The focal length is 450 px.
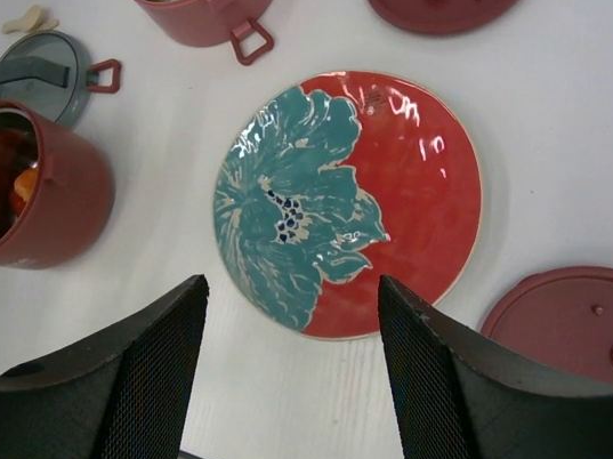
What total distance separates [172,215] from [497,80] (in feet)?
0.994

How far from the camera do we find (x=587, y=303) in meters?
0.300

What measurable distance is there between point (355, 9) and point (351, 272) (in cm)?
24.0

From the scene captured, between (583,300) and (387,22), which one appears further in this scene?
(387,22)

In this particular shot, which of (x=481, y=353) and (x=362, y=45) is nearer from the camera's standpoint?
(x=481, y=353)

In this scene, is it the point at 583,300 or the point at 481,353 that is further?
the point at 583,300

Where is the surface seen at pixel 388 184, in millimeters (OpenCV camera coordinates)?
(64, -36, 351)

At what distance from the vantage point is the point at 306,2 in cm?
42.1

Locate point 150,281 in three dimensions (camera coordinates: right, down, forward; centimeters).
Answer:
(-14.4, 4.8, 41.1)

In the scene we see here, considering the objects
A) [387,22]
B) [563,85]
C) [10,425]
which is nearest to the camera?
[10,425]

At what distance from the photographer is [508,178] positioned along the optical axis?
1.105 ft

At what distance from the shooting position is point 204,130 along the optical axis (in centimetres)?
42.6

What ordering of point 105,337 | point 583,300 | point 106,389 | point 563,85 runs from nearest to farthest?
point 106,389
point 105,337
point 583,300
point 563,85

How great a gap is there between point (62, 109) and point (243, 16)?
218 mm

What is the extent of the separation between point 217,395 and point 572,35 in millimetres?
402

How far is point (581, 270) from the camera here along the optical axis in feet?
0.991

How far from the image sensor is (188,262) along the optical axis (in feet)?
1.321

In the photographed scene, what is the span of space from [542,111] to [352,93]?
0.147 metres

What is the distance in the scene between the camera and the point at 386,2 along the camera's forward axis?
0.390 meters

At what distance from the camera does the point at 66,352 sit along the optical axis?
8.4cm

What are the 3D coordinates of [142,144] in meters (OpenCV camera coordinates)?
(-0.165, -0.086, 0.445)

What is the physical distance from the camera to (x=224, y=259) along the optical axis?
363mm

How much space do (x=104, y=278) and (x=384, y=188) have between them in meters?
0.277
